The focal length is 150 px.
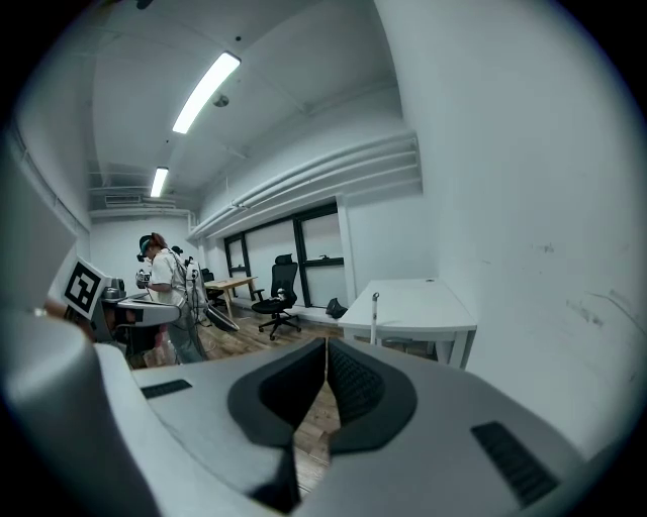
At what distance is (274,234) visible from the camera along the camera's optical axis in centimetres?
294.4

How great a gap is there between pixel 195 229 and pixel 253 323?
275.9 centimetres

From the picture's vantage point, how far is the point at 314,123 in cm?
178.3

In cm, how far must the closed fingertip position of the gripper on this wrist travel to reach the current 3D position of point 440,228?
126.7

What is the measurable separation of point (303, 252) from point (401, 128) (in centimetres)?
231.5

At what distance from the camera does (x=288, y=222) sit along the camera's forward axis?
2.732 metres

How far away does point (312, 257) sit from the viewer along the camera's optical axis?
2.633 m

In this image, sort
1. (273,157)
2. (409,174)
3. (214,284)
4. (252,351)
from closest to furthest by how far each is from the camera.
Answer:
(409,174) < (252,351) < (273,157) < (214,284)

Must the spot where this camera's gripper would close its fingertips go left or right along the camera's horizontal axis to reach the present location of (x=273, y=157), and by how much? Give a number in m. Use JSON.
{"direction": "left", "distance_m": 0.878}

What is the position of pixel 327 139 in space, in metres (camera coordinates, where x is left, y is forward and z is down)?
(-0.010, 1.751, -1.669)

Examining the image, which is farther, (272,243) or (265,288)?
(265,288)

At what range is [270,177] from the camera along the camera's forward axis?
7.454 ft

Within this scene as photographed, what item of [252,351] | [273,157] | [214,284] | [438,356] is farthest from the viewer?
[214,284]

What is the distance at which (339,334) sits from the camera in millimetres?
1908

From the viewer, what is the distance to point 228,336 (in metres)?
2.013

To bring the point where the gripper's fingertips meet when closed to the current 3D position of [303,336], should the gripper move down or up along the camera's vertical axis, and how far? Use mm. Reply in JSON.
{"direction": "down", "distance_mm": 960}

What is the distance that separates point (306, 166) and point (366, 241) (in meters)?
1.131

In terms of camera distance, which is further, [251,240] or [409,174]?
[251,240]

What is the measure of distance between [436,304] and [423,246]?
42.82 inches

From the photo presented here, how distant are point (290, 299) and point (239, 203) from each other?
171.9cm

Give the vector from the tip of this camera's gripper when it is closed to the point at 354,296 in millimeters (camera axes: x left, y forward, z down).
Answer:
(-386, 1921, 406)

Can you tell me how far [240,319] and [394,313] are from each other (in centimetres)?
294.5

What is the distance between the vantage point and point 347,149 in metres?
1.271

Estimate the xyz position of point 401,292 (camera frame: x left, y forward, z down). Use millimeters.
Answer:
(-517, 978, 205)

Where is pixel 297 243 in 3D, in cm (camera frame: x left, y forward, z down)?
(50.1, 263.9, -32.7)

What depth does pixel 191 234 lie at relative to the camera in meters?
3.240

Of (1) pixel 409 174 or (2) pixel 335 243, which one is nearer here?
(1) pixel 409 174
